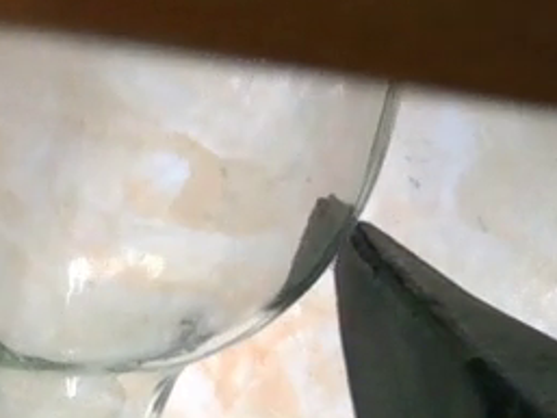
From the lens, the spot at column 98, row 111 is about 7.7 centimeters away.
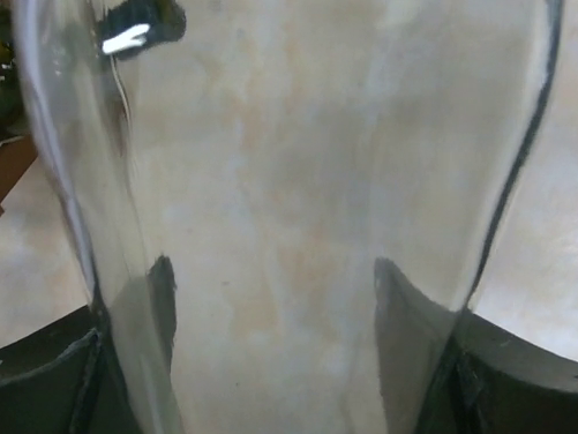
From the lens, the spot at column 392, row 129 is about 26.7 centimeters away.
